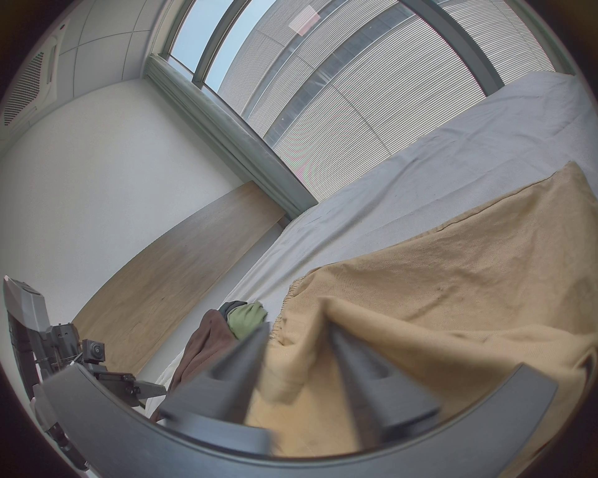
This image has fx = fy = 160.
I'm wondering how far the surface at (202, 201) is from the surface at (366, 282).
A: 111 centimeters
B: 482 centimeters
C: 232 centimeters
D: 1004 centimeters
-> A
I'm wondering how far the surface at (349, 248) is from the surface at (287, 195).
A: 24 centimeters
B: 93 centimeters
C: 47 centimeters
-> B
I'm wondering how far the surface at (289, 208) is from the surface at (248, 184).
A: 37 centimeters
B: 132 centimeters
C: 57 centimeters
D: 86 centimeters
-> A
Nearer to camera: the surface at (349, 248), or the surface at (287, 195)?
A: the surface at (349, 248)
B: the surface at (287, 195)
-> A
